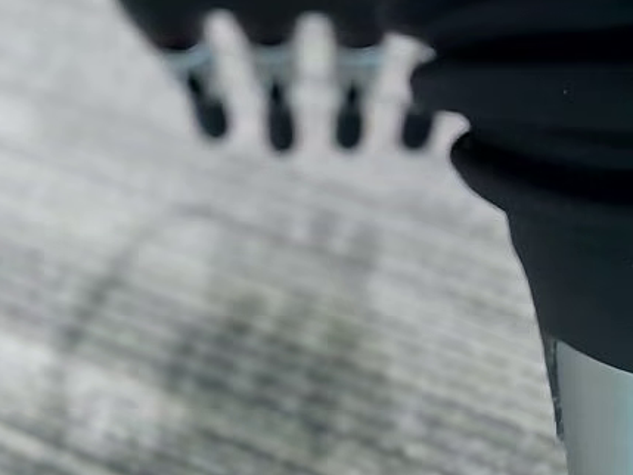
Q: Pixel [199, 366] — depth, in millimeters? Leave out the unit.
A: 233
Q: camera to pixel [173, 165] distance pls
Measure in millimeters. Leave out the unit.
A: 279
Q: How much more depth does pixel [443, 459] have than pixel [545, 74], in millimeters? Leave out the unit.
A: 162
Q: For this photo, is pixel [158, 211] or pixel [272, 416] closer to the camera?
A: pixel [272, 416]
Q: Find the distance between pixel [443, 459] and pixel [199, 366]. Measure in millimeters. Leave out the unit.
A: 125
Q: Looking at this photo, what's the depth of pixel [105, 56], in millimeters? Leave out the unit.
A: 311
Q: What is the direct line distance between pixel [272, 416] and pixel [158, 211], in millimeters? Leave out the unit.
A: 129
